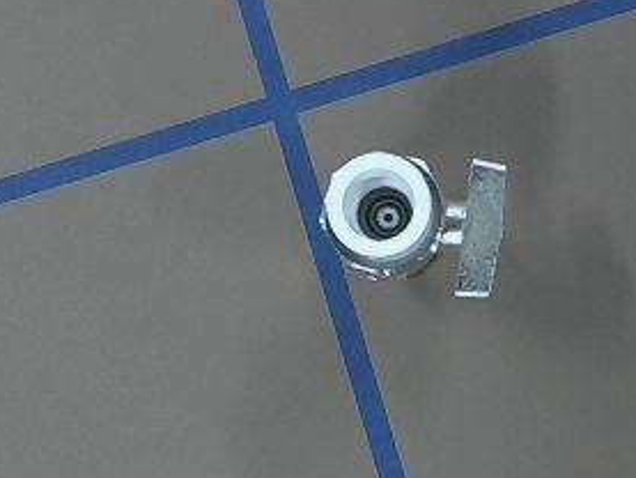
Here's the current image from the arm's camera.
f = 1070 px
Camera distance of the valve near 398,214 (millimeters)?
I'd estimate 359 mm.
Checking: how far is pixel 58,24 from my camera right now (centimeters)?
Close to 45.6 cm.
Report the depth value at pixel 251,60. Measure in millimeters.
Somewhere near 443 mm.
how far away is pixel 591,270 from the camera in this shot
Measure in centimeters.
41.7 cm, roughly.
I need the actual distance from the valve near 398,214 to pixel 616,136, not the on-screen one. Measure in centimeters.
Somewhere around 11.5 cm.
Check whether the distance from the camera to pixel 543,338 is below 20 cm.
Nope.
